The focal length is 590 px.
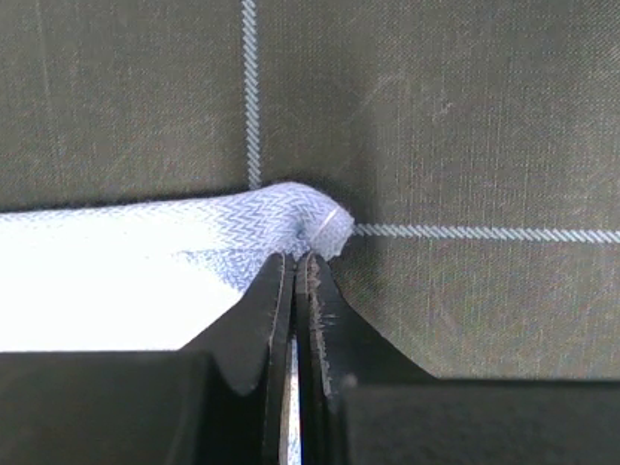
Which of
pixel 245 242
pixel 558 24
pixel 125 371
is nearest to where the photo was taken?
pixel 125 371

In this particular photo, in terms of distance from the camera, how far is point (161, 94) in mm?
144

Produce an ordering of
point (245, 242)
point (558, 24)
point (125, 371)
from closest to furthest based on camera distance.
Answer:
point (125, 371), point (558, 24), point (245, 242)

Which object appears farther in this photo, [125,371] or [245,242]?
[245,242]

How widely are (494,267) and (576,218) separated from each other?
22mm

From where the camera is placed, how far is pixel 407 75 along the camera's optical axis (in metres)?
0.134

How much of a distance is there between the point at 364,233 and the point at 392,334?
2.9 centimetres

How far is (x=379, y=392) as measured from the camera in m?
0.034

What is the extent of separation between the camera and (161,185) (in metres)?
0.151

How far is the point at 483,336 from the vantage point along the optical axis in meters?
0.152

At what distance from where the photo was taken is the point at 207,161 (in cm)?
14.8

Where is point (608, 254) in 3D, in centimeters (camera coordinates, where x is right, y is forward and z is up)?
(7.2, 14.1, -0.5)

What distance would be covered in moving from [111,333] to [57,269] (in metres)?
0.023

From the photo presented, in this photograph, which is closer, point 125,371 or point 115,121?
point 125,371

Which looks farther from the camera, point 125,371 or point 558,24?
point 558,24

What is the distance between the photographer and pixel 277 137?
5.64 inches

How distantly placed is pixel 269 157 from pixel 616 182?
0.082 meters

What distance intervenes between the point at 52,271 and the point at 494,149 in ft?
0.390

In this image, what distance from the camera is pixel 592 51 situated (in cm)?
12.7

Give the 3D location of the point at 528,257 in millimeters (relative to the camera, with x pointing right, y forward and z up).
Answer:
(53, 144, -6)

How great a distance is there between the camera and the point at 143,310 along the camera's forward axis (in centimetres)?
16.1

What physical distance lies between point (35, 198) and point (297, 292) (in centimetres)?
8.7

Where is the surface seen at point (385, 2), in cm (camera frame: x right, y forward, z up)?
(1.7, 13.0, 5.3)
